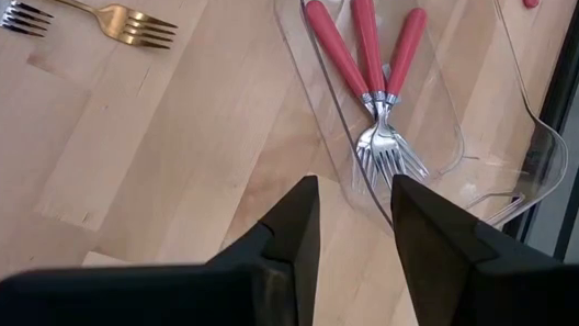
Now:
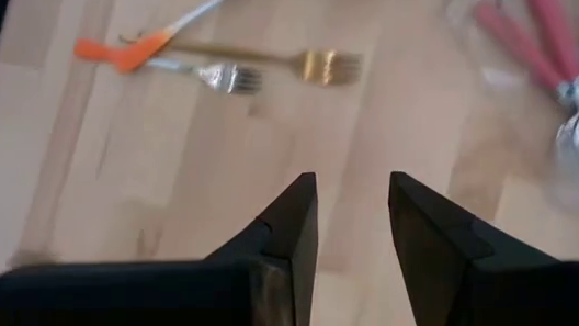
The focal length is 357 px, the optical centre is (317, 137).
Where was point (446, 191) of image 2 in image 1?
[248, 181]
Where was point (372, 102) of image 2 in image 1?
[185, 76]
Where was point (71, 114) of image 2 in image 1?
out of view
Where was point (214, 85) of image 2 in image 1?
out of view
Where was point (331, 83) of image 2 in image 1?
[141, 45]
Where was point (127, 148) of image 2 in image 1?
out of view
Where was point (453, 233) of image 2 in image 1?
on the gripper
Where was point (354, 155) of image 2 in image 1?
[155, 128]
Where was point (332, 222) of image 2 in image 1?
[117, 198]
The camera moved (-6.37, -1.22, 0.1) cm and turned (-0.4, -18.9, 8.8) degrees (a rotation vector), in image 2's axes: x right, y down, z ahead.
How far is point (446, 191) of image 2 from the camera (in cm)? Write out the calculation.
Match in image 1: (248, 181)
Lens distortion: small
With the camera's turn undone = (248, 181) rotated by (0.4, 18.9, -8.8) degrees = (374, 179)
Shift in x = 374 − 446 = -72 px
Pixels from centre = 374 − 317 = 57 px
Depth = (focal length × move right − pixels from centre × move ahead) / shift = (357 × (-6.37) − 57 × 0.1) / (-72) = (-2274.09 − 5.7) / (-72) = -2279.79 / (-72) = 31.7 cm
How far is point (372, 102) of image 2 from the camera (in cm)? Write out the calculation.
Match in image 1: (185, 76)
Lens distortion: small
With the camera's turn undone = (185, 76) rotated by (0.4, 18.9, -8.8) degrees = (301, 88)
Shift in x = 301 − 372 = -71 px
Pixels from centre = 301 − 317 = -16 px
Depth = (focal length × move right − pixels from centre × move ahead) / shift = (357 × (-6.37) − (-16) × 0.1) / (-71) = (-2274.09 − (-1.6)) / (-71) = -2272.49 / (-71) = 32.0 cm
